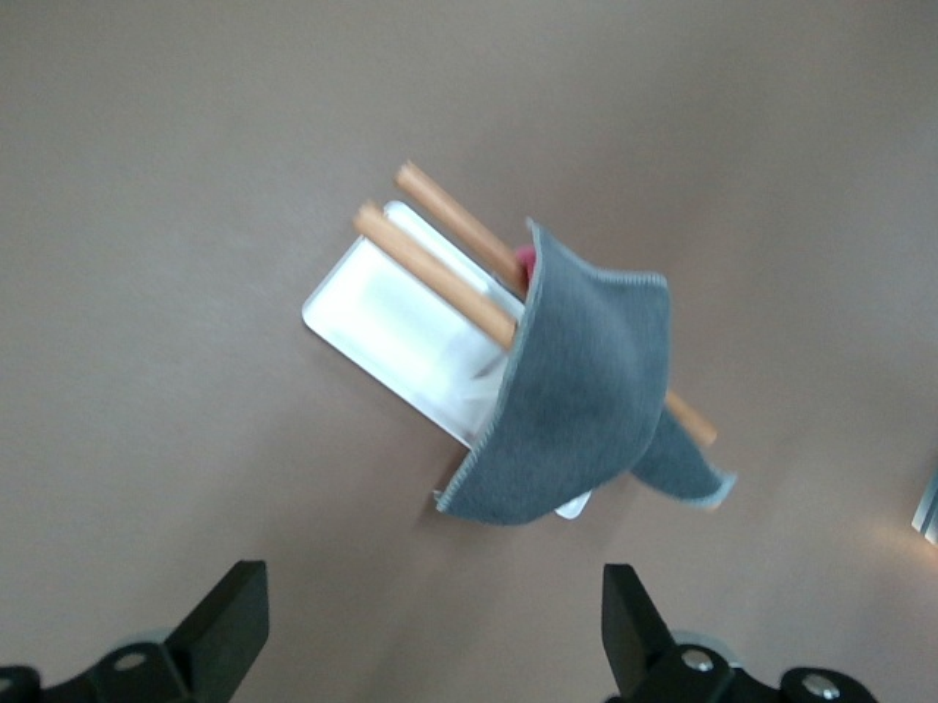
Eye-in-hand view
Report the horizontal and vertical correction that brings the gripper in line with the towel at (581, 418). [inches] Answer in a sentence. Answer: Aligning the claw with the towel in the end effector's frame takes 2.2 in to the right and 1.1 in up.
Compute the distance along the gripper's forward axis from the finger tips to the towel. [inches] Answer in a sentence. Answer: Measured along the approach axis, the fingertips are short of the towel by 3.3 in.
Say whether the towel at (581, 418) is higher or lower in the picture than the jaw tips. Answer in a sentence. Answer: The towel at (581, 418) is higher in the picture.
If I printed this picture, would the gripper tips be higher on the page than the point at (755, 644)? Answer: Yes.
